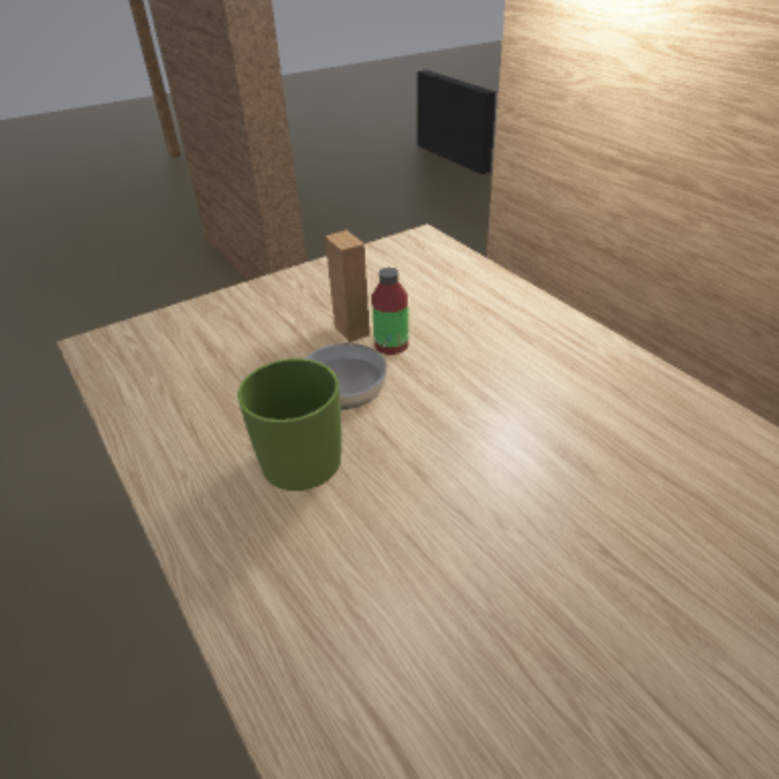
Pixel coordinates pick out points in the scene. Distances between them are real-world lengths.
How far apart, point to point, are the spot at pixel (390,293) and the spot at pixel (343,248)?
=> About 93 mm
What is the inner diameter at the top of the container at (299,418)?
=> About 109 mm
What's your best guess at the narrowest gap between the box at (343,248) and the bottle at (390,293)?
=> About 16 mm
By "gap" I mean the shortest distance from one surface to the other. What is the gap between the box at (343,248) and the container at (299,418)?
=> About 208 mm
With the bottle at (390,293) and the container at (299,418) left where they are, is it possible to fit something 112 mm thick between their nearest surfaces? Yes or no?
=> Yes
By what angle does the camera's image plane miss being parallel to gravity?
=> About 39°
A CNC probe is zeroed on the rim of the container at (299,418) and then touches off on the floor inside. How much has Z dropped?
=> About 113 mm
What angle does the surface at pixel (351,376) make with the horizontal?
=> About 0°
